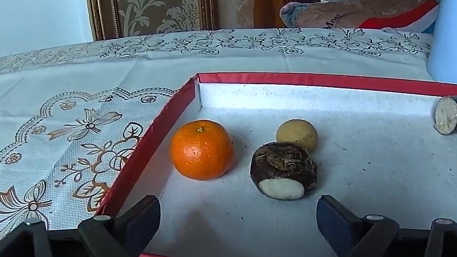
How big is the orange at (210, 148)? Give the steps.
True span ~ 4.2 cm
Edge pixels: (170, 156), (233, 144)
Span in pixels = sqrt((233 - 170)**2 + (156 - 144)**2) = 64 px
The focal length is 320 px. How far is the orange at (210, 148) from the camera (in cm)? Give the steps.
Depth = focal length * true span / span in pixels = 320 * 4.2 / 64 = 21.0 cm
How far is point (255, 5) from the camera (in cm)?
117.8
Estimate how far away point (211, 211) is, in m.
0.19
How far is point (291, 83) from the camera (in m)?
0.28
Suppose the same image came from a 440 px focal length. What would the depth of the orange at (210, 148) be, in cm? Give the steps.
Depth = focal length * true span / span in pixels = 440 * 4.2 / 64 = 28.9 cm
